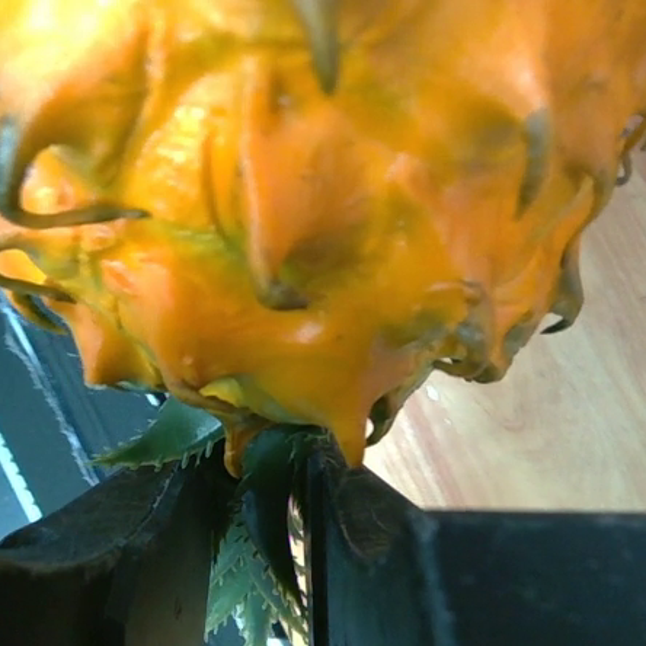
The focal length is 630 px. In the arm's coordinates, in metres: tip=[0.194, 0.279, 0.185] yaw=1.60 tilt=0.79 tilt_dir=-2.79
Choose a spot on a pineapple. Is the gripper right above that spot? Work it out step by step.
Pineapple: at (280, 188)
Going straight down, the gripper lands at: (382, 335)
Offset right in the image ~ 0.028 m (measured parallel to the ground, though from here the point appears left of the landing spot)
Offset up in the image ~ 0.046 m
Image right, in the arm's axes = (cos(yaw), sin(yaw)) = (cos(1.60), sin(1.60)) = (-0.029, 1.000)
Image up, in the arm's axes = (-sin(yaw), cos(yaw)) = (-1.000, -0.029)
Move = offset right * image right + offset up * image up = 0.028 * (-0.029, 1.000) + 0.046 * (-1.000, -0.029) = (-0.047, 0.027) m
New position = tip + move = (0.194, 0.279) + (-0.047, 0.027) = (0.147, 0.306) m
Distance to move = sqrt((-0.047)**2 + 0.027**2) = 0.054 m
Lined up (within 0.02 m)? 0.054 >= 0.02, so no
